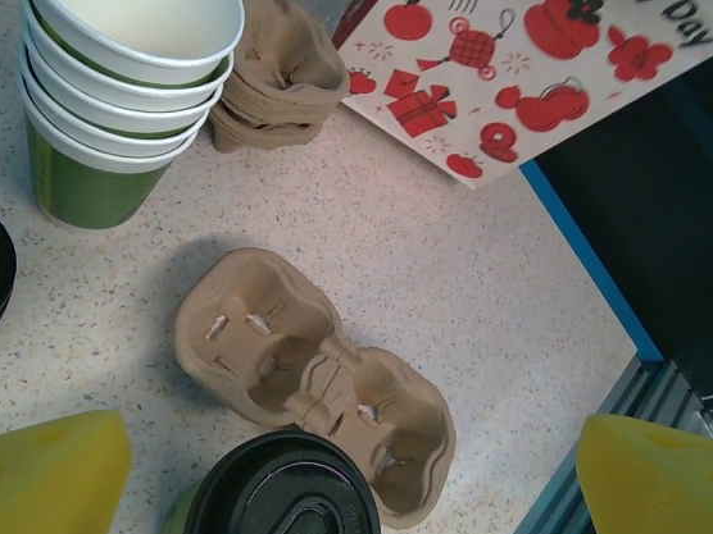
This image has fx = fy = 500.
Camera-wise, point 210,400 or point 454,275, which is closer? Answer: point 210,400
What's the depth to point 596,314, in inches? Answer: roughly 24.6 inches
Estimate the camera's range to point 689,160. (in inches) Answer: roughly 23.4 inches
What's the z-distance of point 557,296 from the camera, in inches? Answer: roughly 23.3 inches
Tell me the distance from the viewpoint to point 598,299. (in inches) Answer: roughly 25.3 inches
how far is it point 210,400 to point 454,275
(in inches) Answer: roughly 10.9 inches
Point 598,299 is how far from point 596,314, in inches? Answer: roughly 1.1 inches
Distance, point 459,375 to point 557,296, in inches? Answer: roughly 8.2 inches
